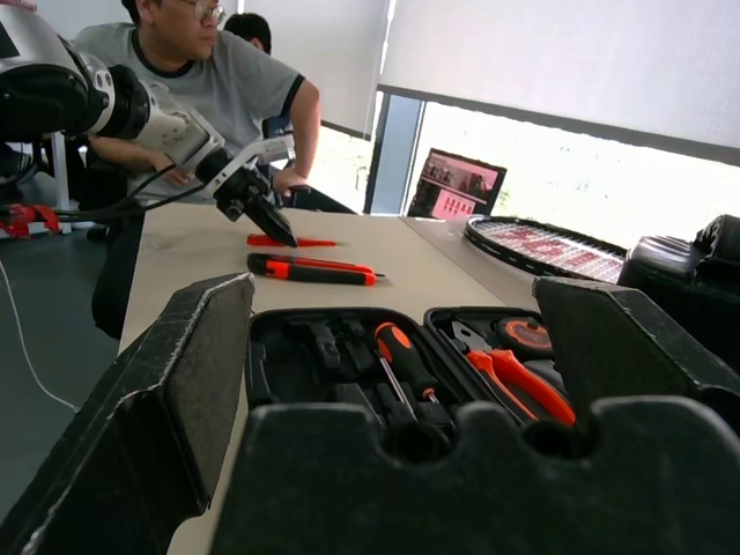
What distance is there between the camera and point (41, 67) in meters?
0.31

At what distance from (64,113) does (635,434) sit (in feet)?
1.36

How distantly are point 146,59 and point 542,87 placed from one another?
0.80 metres

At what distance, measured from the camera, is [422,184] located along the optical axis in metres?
1.17

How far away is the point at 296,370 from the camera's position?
0.32 m

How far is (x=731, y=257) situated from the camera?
35.0 centimetres

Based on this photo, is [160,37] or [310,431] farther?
[160,37]

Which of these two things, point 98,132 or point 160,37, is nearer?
point 98,132

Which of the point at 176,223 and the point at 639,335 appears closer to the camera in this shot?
the point at 639,335

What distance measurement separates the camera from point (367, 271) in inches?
19.16

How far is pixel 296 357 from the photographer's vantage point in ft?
1.10

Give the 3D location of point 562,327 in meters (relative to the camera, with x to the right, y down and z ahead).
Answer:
(0.041, 0.012, 0.094)

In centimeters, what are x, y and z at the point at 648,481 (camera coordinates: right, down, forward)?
(2.7, 2.0, 4.3)

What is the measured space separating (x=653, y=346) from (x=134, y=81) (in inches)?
17.90

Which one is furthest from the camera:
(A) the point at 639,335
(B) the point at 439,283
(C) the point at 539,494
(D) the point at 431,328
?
(B) the point at 439,283

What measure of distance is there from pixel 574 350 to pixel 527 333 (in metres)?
0.32

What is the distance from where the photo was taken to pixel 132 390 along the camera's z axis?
57mm

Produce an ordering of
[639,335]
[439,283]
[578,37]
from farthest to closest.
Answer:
[578,37]
[439,283]
[639,335]

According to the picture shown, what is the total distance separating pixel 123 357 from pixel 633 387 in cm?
7.5

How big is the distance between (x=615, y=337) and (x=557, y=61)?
86.4cm

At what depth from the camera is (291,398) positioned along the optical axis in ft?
0.95

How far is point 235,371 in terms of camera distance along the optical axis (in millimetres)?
88

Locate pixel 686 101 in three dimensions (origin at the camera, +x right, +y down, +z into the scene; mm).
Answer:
(442, -232, 618)
